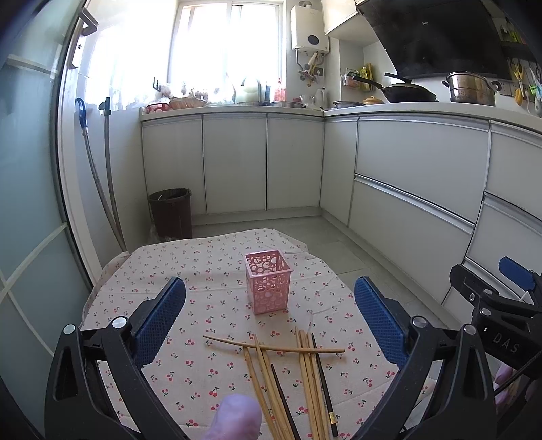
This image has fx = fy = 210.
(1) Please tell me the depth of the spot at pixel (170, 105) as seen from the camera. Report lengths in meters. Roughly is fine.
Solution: About 1.12 m.
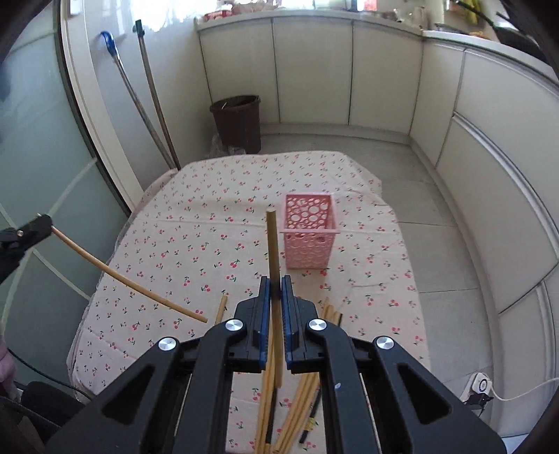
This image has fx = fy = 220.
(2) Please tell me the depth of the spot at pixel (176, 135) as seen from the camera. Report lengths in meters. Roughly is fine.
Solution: About 0.82 m.
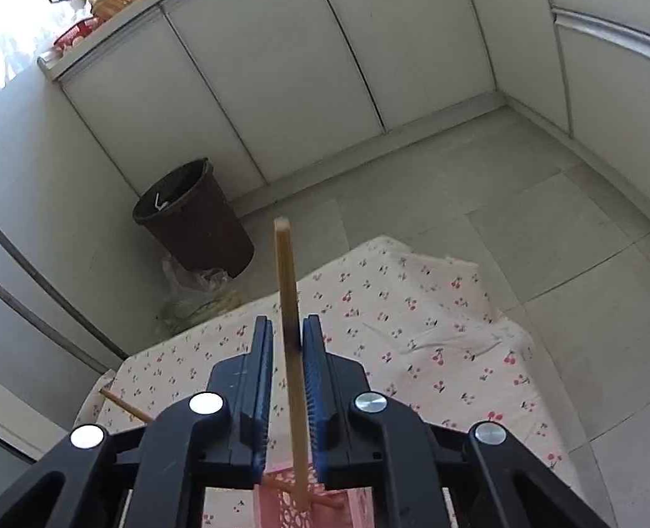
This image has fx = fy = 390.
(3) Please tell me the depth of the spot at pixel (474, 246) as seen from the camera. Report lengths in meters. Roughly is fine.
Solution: About 0.80 m.
